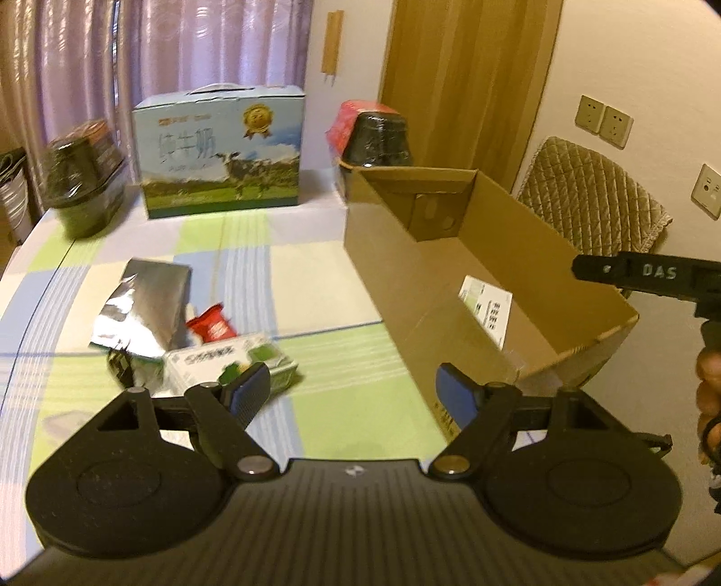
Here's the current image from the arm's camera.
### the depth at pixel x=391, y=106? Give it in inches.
approx. 26.7 inches

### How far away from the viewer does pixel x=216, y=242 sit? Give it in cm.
approx. 48.2 centimeters

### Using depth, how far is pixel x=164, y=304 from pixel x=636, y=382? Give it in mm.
approx. 985 millimeters

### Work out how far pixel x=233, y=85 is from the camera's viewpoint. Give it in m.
approx. 0.479 meters

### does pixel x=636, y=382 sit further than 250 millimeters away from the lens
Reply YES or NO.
YES

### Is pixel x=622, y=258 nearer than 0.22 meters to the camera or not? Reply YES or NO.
YES

